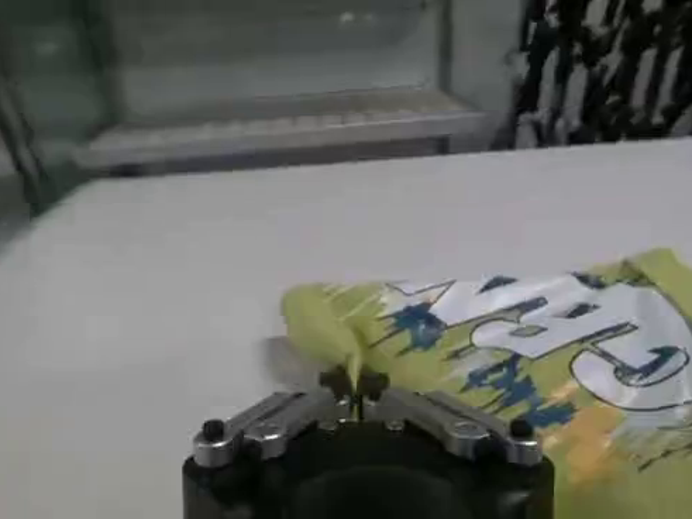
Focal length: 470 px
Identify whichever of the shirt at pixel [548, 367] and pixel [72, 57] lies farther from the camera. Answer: Pixel [72, 57]
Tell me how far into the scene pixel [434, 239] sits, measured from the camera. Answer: 0.397 metres
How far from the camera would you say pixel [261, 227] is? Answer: 0.432 metres
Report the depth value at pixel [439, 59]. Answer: 1.282 metres
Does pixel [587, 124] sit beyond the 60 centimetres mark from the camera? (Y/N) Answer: Y
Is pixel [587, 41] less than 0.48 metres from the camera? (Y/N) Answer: N
